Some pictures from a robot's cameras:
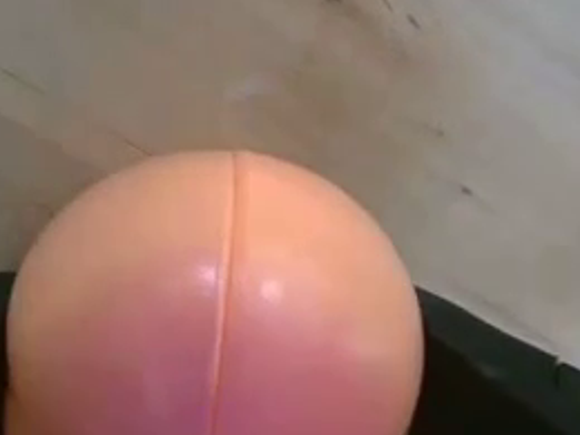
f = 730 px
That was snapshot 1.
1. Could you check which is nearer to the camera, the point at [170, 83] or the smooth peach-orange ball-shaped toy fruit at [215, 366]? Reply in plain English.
Between the point at [170, 83] and the smooth peach-orange ball-shaped toy fruit at [215, 366], the lens is nearest to the smooth peach-orange ball-shaped toy fruit at [215, 366].
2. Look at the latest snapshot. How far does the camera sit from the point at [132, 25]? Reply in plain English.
Relative to the camera, the point at [132, 25] sits at a depth of 10.0 centimetres.
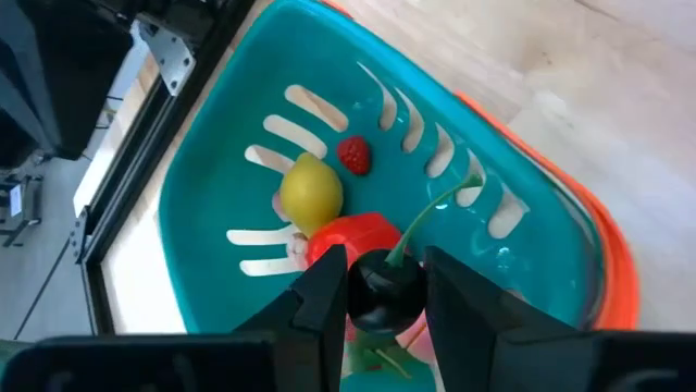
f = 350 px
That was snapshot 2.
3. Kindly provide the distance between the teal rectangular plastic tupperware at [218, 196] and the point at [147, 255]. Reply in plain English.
Measured in 3D, the distance from the teal rectangular plastic tupperware at [218, 196] to the point at [147, 255] is 24.2 centimetres.
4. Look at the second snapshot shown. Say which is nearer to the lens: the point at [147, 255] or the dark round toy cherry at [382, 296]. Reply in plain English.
Of the point at [147, 255] and the dark round toy cherry at [382, 296], the lower depth value goes to the dark round toy cherry at [382, 296].
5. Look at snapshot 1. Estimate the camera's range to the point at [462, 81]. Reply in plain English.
The point at [462, 81] has a depth from the camera of 11.9 centimetres.
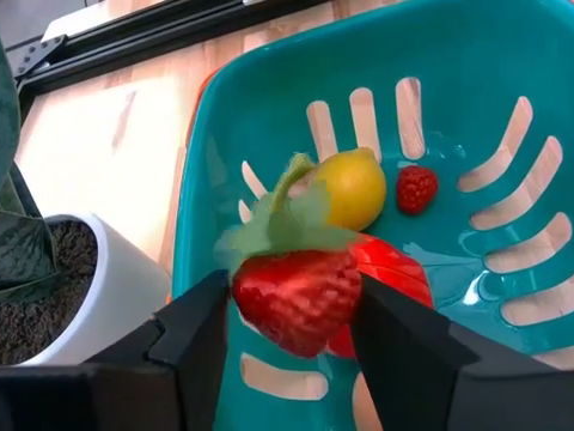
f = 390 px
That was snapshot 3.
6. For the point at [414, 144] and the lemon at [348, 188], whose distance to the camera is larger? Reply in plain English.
In terms of distance to the camera, between the point at [414, 144] and the lemon at [348, 188] the larger belongs to the point at [414, 144].
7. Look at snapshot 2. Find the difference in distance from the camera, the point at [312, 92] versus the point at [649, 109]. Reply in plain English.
Along the depth axis, the point at [312, 92] lies beyond the point at [649, 109] by 7.6 centimetres.
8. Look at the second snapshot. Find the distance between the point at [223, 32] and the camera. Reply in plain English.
Looking through the camera, the point at [223, 32] is about 36.6 centimetres away.
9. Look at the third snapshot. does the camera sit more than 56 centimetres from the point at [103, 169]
nope
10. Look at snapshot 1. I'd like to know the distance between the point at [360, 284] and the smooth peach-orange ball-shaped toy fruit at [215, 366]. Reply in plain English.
Measured in 3D, the distance from the point at [360, 284] to the smooth peach-orange ball-shaped toy fruit at [215, 366] is 1.9 centimetres.
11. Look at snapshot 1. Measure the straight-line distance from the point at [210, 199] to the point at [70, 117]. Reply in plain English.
A straight line from the point at [210, 199] to the point at [70, 117] would be 3.4 centimetres long.
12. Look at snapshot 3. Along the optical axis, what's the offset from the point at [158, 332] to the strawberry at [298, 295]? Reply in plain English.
The strawberry at [298, 295] is farther from the camera than the point at [158, 332] by 2.4 centimetres.
